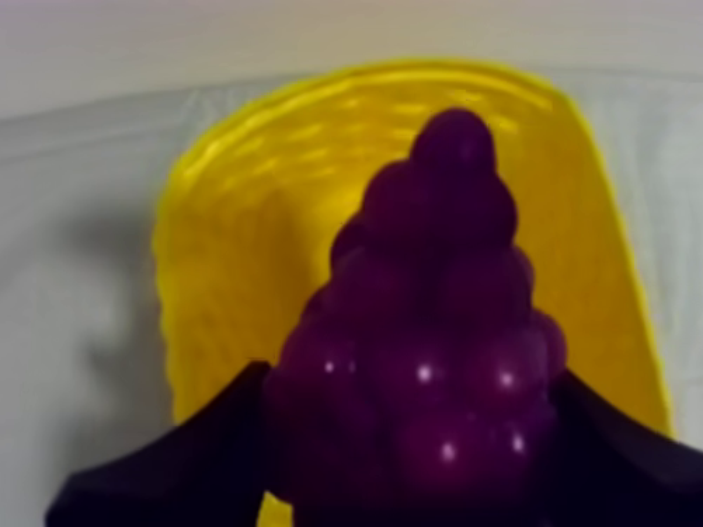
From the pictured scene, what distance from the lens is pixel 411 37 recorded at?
323 mm

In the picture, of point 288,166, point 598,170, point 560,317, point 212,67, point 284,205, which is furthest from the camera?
point 212,67

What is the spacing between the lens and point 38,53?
1.031 ft

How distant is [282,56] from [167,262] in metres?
0.187

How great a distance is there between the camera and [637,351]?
0.197 m

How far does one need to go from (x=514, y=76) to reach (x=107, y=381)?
29.7 centimetres

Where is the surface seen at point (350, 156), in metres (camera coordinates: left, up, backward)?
(0.001, 0.059, -0.297)

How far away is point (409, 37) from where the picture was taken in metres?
0.323

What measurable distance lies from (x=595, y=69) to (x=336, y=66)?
0.597ft

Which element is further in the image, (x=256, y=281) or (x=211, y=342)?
(x=256, y=281)

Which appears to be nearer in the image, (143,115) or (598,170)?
(598,170)

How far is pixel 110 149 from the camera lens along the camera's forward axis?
0.356 m

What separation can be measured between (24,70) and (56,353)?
0.206m

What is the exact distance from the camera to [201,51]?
330 mm

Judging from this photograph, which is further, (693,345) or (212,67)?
(212,67)

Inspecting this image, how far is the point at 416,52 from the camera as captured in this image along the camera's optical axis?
0.337 metres

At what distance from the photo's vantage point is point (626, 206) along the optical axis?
31.5 cm

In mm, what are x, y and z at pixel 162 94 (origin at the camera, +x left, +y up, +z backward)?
(138, 121, -362)

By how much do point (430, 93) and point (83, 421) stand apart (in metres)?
0.292

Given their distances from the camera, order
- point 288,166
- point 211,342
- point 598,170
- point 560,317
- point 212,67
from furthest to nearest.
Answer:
point 212,67 > point 288,166 > point 560,317 > point 211,342 > point 598,170

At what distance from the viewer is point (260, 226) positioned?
299 mm

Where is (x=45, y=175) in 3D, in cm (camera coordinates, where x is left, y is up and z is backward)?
(23.1, 6.6, -35.8)

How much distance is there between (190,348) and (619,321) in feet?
0.589
